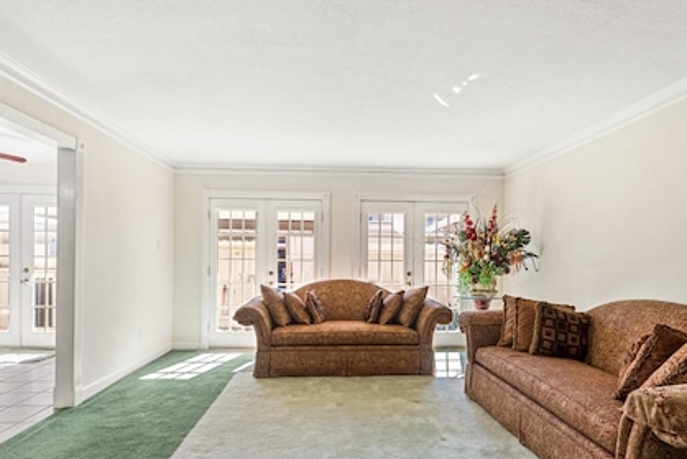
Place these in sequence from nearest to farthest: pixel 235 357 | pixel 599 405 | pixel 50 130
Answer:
pixel 599 405 < pixel 50 130 < pixel 235 357

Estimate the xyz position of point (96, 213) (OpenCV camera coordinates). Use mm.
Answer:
(-2175, -133, 3961)

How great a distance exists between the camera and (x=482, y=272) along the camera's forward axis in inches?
178

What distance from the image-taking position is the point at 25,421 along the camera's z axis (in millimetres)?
3260

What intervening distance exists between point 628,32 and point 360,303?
376cm

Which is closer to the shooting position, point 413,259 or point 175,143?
point 175,143

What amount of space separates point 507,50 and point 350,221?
11.7ft

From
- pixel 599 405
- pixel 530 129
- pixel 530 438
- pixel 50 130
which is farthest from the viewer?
pixel 530 129

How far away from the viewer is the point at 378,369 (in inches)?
178

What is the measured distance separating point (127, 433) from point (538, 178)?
4800 millimetres

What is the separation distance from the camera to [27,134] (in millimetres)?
3283

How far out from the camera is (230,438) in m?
2.96

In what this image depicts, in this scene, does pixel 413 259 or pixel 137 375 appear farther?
pixel 413 259

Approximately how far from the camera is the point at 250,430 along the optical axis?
3.11 metres

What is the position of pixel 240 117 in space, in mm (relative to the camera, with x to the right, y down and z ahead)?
(-900, -968, 3992)

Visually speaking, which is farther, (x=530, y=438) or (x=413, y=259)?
(x=413, y=259)

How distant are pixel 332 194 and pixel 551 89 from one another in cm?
325

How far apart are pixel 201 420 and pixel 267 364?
1.22 metres

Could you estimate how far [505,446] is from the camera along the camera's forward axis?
282 cm

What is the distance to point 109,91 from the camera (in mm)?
3439

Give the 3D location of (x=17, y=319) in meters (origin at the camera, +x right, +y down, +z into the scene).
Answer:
(-4.31, 1.21, 5.87)

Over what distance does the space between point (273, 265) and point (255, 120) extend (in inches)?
93.7

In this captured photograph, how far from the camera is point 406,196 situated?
6.07 meters
